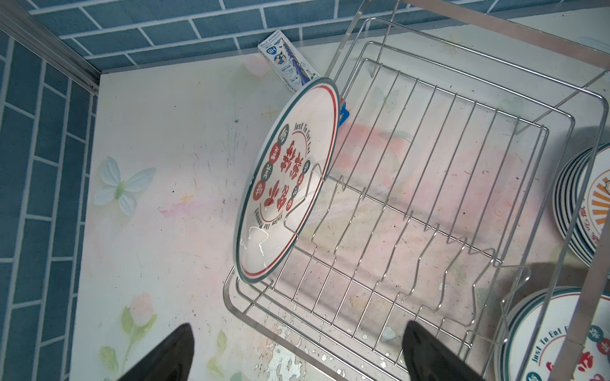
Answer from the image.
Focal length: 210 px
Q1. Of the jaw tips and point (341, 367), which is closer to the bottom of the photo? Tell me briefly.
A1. Point (341, 367) is closer to the bottom edge than the jaw tips.

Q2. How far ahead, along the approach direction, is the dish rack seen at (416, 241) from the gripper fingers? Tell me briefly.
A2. Something like 0.197m.

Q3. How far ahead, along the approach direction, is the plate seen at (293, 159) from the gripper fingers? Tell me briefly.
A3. Something like 0.133m.

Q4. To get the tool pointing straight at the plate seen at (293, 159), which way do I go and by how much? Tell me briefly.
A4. About 0.001m left and 0.037m up.

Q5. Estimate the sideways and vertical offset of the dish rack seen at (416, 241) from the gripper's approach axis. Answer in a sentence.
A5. Move the gripper 0.179m right and 0.094m down.

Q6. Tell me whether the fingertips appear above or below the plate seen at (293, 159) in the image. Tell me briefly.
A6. The fingertips appear below the plate seen at (293, 159) in the image.

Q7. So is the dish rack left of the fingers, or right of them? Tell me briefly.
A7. Hmm, right.

